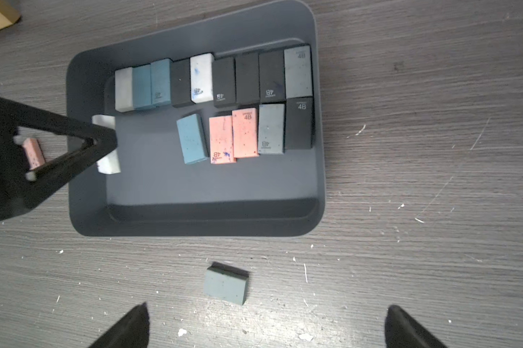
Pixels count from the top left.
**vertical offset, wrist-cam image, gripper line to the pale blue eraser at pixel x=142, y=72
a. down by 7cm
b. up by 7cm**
b.

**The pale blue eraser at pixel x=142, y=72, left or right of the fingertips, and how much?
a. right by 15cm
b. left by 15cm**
b.

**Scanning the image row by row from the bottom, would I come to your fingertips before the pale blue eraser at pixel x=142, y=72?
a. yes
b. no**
a.

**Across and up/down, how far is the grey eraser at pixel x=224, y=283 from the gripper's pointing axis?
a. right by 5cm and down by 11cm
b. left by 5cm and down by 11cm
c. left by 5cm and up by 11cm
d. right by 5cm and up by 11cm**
b.

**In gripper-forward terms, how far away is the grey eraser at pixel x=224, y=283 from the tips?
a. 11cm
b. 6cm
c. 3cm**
a.

